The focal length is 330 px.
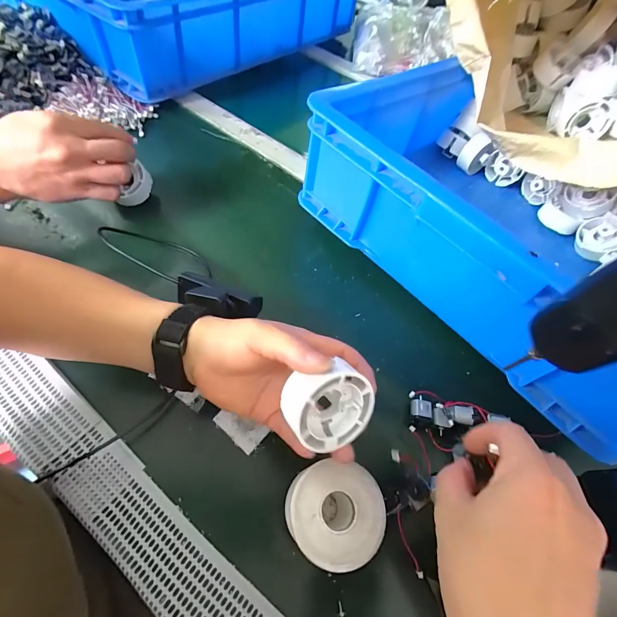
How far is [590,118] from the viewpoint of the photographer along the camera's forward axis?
16.62 inches

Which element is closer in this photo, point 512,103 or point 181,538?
point 181,538

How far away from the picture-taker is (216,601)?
235 mm

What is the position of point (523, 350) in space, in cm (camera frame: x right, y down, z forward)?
(19.4, 3.8, 29.4)

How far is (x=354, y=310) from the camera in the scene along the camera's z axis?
0.370 meters

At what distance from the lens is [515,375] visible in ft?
0.998

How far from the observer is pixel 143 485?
265mm

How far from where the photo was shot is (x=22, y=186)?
12.26 inches

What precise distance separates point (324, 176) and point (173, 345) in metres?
0.238

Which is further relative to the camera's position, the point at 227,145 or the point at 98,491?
the point at 227,145

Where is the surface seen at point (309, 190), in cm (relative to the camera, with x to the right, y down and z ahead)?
(0.1, -14.1, 38.7)

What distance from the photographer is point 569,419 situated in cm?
28.3

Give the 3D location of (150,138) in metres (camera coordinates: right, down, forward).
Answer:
(-0.239, -0.258, 0.494)

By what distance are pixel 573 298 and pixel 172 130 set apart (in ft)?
1.840

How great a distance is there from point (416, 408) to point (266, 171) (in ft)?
1.199

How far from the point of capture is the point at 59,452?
0.269 m

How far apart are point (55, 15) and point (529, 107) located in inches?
28.64

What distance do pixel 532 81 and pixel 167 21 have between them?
1.707 feet

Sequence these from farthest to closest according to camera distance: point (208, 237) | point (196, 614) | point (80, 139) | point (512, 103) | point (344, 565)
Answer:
point (512, 103) → point (208, 237) → point (80, 139) → point (196, 614) → point (344, 565)

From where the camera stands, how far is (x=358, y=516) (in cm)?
21.7

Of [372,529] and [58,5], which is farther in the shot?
[58,5]

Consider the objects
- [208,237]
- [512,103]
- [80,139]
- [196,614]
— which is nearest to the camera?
[196,614]

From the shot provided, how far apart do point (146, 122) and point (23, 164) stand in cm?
24.3
